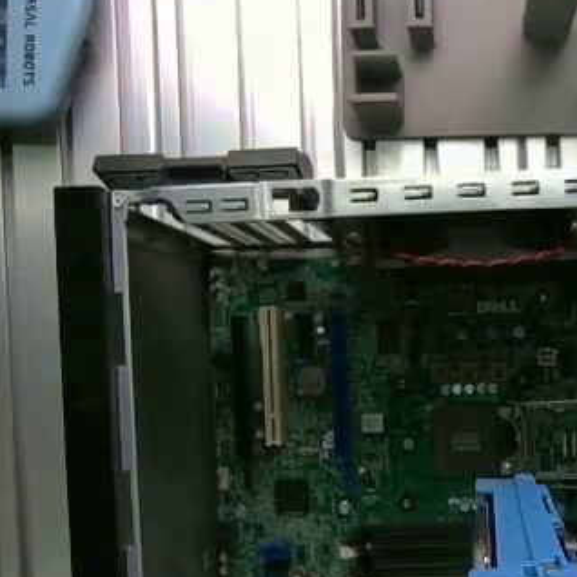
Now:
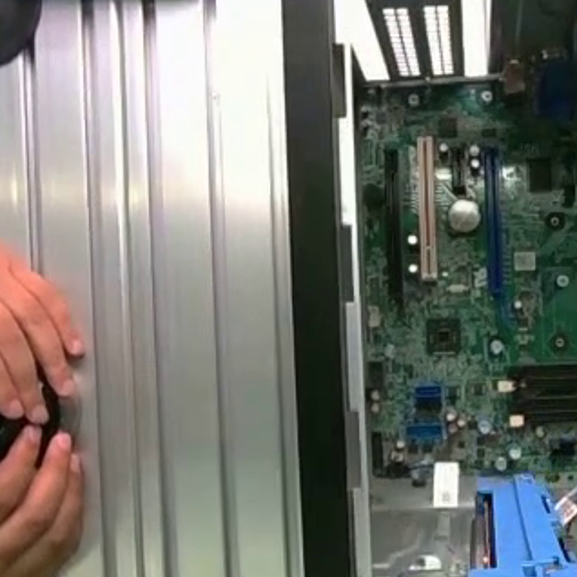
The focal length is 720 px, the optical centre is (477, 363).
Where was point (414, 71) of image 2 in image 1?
[255, 242]
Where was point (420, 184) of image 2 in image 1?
[264, 350]
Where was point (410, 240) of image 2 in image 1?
[256, 405]
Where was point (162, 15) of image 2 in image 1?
[20, 171]
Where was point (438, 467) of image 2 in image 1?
out of view
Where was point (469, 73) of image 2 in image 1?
[313, 240]
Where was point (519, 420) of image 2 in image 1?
out of view
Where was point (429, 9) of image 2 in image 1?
hidden
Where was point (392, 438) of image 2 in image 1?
out of view
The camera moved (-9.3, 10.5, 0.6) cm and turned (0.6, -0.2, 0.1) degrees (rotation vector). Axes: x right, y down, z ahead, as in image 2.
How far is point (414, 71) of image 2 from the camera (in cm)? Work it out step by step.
In image 1: (255, 242)
Lens distortion: small
Without the rotation = (255, 242) rotated by (-0.6, 0.2, -0.1) degrees = (258, 250)
Shift in y = 250 - 71 = 179 px
Pixels from centre = 250 - 363 = -113 px
Depth = (focal length * move down - pixels from centre * move ahead) / shift = (720 * 10.5 - (-113) * 0.6) / 179 = (7560 - (-67.8)) / 179 = 7627.8 / 179 = 42.6 cm
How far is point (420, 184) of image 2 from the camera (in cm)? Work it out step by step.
In image 1: (264, 350)
Lens distortion: small
Without the rotation = (264, 350) rotated by (-0.6, 0.2, -0.1) degrees = (267, 358)
Shift in y = 358 - 184 = 174 px
Pixels from centre = 358 - 363 = -5 px
Depth = (focal length * move down - pixels from centre * move ahead) / shift = (720 * 10.5 - (-5) * 0.6) / 174 = (7560 - (-3)) / 174 = 7563 / 174 = 43.5 cm
